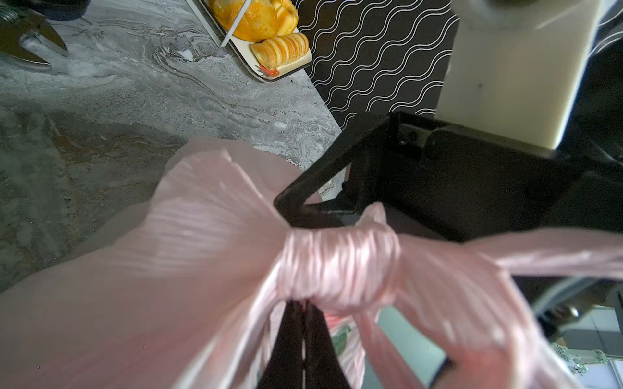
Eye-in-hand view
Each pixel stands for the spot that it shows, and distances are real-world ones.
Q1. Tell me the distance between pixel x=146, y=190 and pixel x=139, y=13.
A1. 23.4 centimeters

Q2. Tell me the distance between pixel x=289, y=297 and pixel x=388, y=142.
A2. 9.9 centimeters

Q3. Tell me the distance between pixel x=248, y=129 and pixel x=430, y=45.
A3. 41.1 centimeters

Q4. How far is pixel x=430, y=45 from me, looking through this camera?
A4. 45.5 centimeters

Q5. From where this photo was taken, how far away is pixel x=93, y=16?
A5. 25.2 centimeters

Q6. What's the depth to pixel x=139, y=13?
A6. 29.3 centimeters

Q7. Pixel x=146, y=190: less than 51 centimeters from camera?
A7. yes

